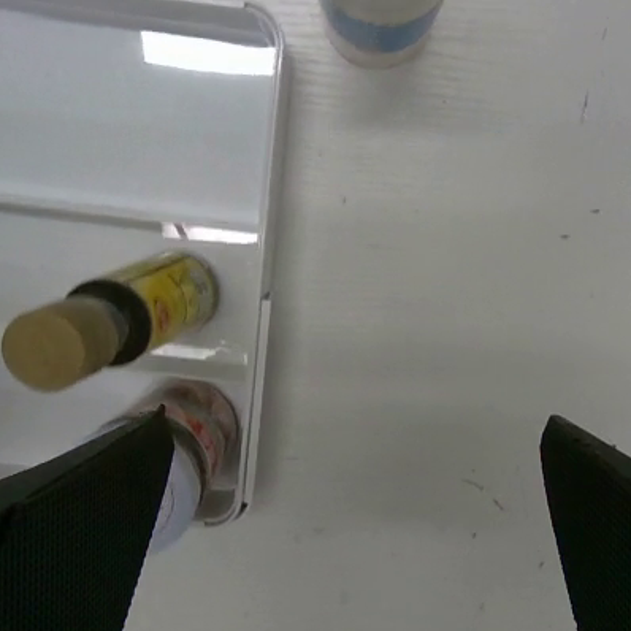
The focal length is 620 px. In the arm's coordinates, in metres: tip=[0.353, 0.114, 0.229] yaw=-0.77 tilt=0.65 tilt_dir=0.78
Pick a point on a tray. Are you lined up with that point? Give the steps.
Tray: at (68, 133)
Spot straight below the gripper: (364, 298)
Offset right in the image: about -0.158 m
Offset up in the image: about 0.089 m
Image right, in the arm's axes = (cos(yaw), sin(yaw)) = (cos(-0.77), sin(-0.77)) = (0.718, -0.696)
Image up, in the arm's axes = (-sin(yaw), cos(yaw)) = (0.696, 0.718)
Move = offset right * image right + offset up * image up = -0.158 * (0.718, -0.696) + 0.089 * (0.696, 0.718) = (-0.052, 0.174) m
Goal = tip + move = (0.353, 0.114) + (-0.052, 0.174) = (0.301, 0.288) m
Distance to move = sqrt((-0.052)^2 + 0.174^2) = 0.182 m
Lined up (within 0.02 m)? 0.182 >= 0.02, so no
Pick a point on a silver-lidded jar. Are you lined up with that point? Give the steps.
Silver-lidded jar: at (378, 8)
Spot straight below the gripper: (364, 298)
Offset right in the image: about 0.007 m
Offset up in the image: about 0.121 m
Image right, in the arm's axes = (cos(yaw), sin(yaw)) = (cos(-0.77), sin(-0.77)) = (0.718, -0.696)
Image up, in the arm's axes = (-sin(yaw), cos(yaw)) = (0.696, 0.718)
Move = offset right * image right + offset up * image up = 0.007 * (0.718, -0.696) + 0.121 * (0.696, 0.718) = (0.089, 0.082) m
Goal = tip + move = (0.353, 0.114) + (0.089, 0.082) = (0.442, 0.196) m
Distance to move = sqrt(0.089^2 + 0.082^2) = 0.121 m
Lined up (within 0.02 m)? 0.121 >= 0.02, so no
